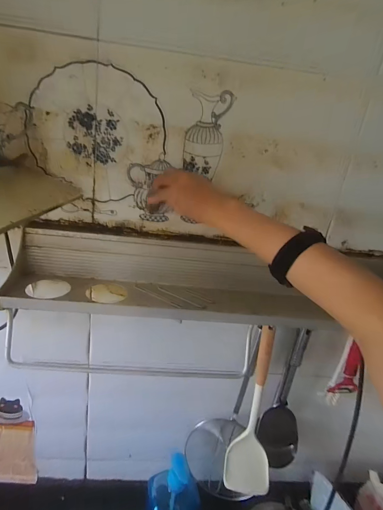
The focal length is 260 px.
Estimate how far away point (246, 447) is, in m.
0.515
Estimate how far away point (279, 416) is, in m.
0.557
